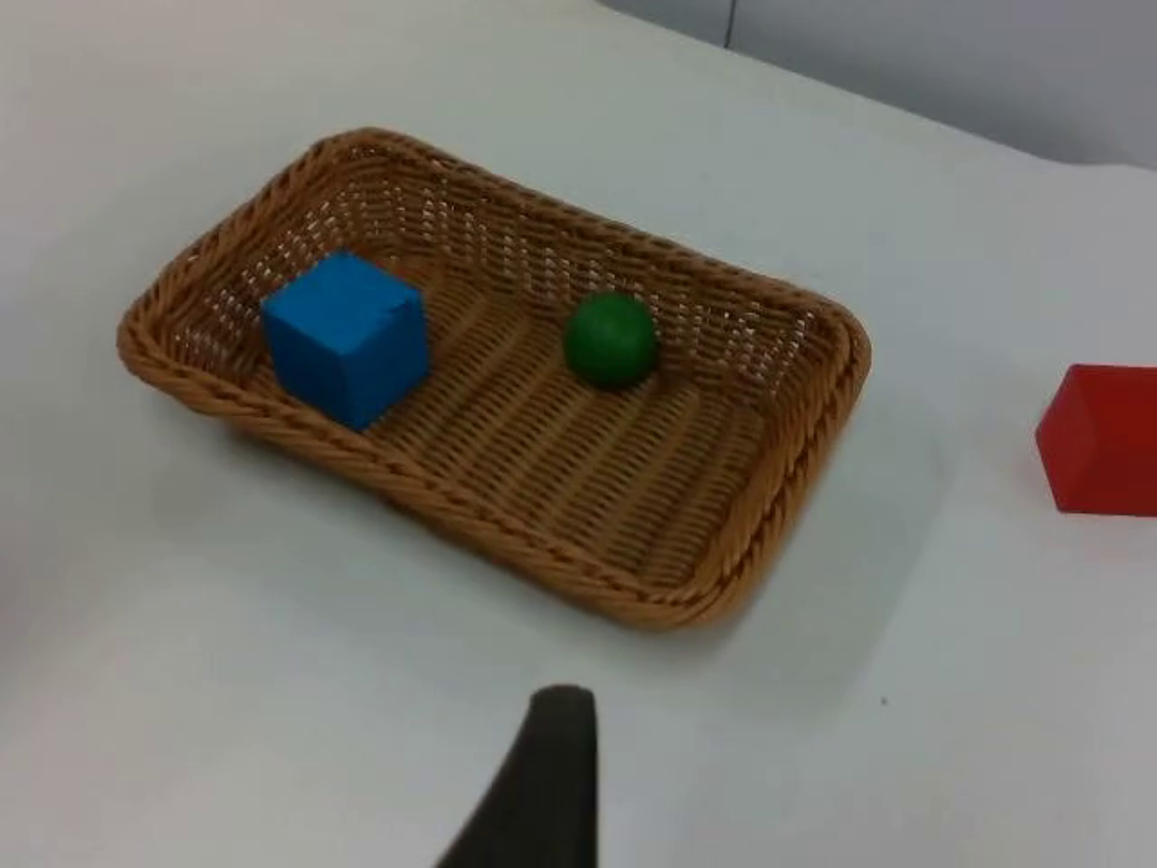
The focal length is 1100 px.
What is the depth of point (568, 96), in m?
0.723
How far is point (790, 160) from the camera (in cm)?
68.6
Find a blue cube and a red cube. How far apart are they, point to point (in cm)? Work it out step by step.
Blue cube: pixel (346, 337), depth ≈ 46.7 cm
Red cube: pixel (1103, 442), depth ≈ 47.0 cm
Offset across the image ≈ 32.3 cm
Depth offset = 47.0 - 46.7 = 0.3 cm
Distance = √(offset across the image² + depth offset²) = √(32.3² + 0.3²) = 32.3 cm
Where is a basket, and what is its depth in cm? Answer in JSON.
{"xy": [760, 545], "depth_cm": 40.4}
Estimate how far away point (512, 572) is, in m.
0.466
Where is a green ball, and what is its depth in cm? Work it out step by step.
Pixel: (611, 337)
Edges: (611, 292), (611, 391)
Size in pixels = 391 - 292 = 99 px
Actual size ≈ 4.7 cm
Depth = focal length × actual size / size in pixels = 1100 × 4.7 / 99 = 52.2 cm
